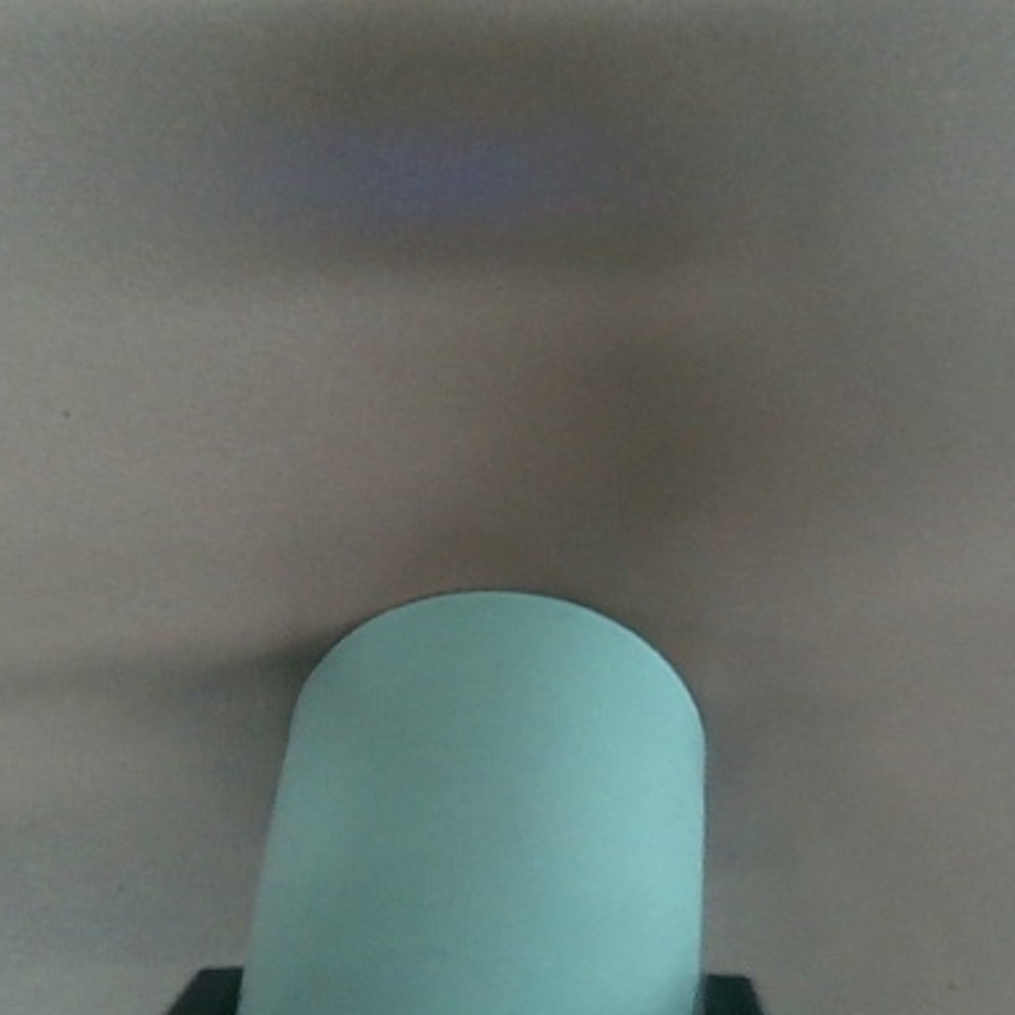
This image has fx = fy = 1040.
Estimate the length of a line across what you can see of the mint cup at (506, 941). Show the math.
Actual size ≈ 6.1 cm
Opposite edges: (253, 924), (699, 955)
Size in the image = sqrt((699 - 253)^2 + (955 - 924)^2) = 447 px
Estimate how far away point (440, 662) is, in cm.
16.0
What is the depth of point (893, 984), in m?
0.220
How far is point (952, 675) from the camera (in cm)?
17.7
